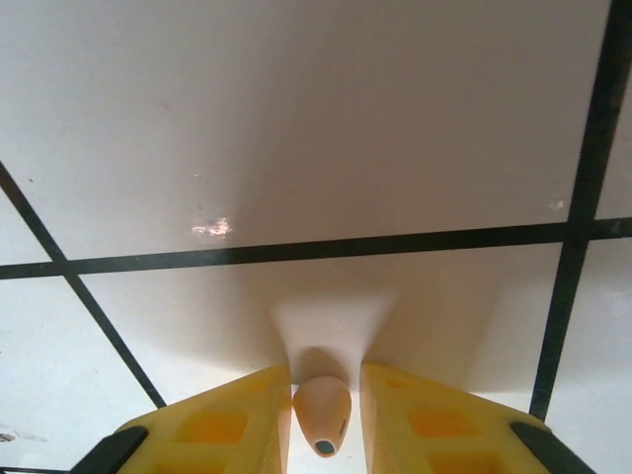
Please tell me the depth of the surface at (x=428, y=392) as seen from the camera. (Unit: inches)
Roughly 2.9 in.

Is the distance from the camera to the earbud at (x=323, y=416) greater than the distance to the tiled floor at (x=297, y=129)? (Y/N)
Y.

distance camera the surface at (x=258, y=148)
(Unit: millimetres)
Roughly 61 mm.

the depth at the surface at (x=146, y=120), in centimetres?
Roughly 6.1 cm.

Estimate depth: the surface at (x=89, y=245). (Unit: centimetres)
Roughly 7.8 cm.

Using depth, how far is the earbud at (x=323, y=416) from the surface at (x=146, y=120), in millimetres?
Roughly 69 mm.

